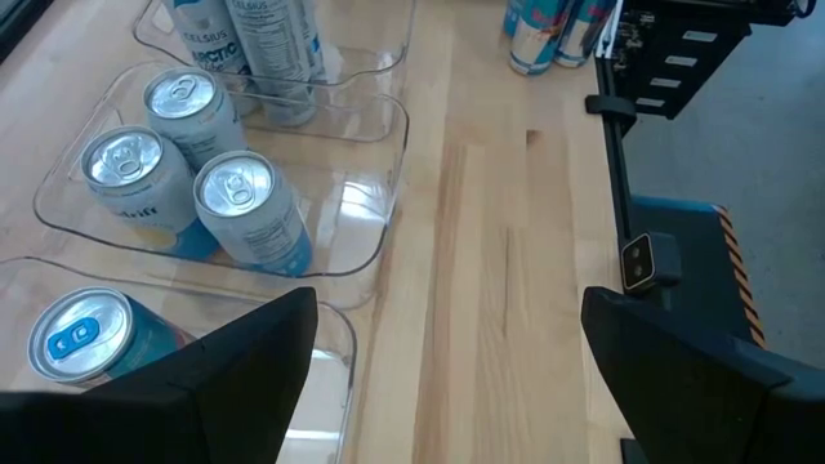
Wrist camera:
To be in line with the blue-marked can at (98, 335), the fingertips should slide 18 cm to the left.
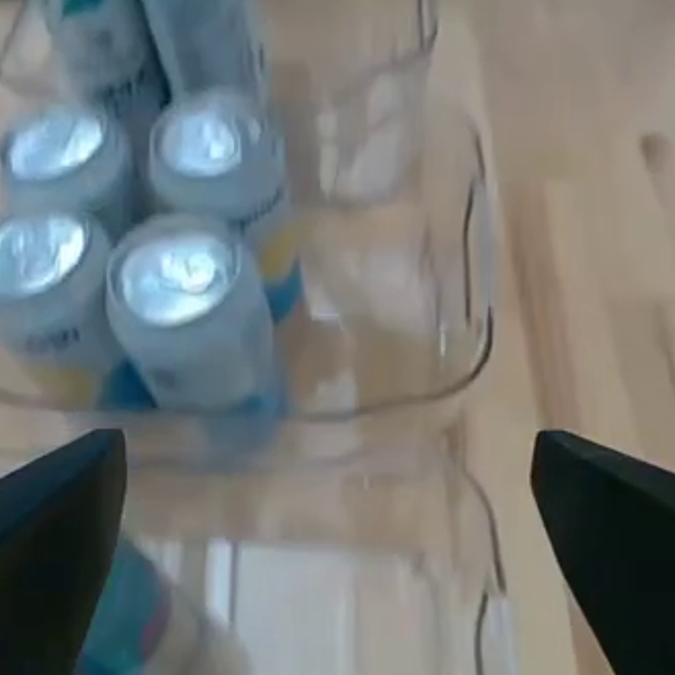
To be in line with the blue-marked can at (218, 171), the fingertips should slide 4 cm to the left.
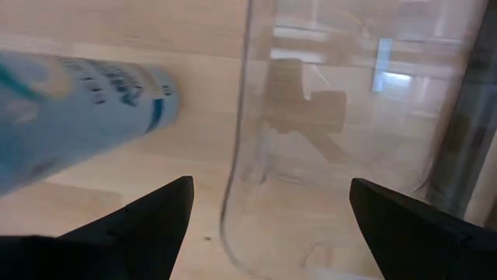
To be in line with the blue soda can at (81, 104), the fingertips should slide 8 cm to the left.
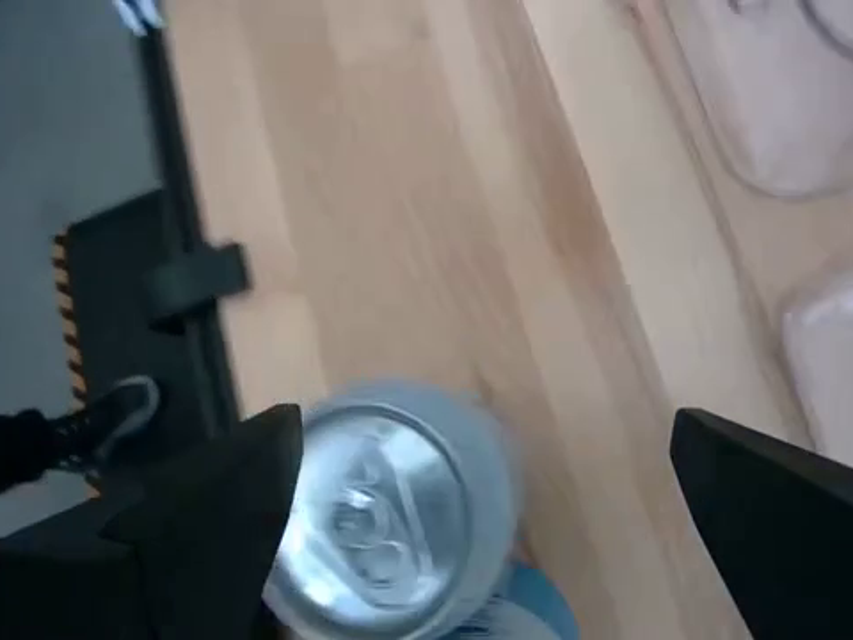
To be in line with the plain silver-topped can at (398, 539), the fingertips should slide 2 cm to the left.
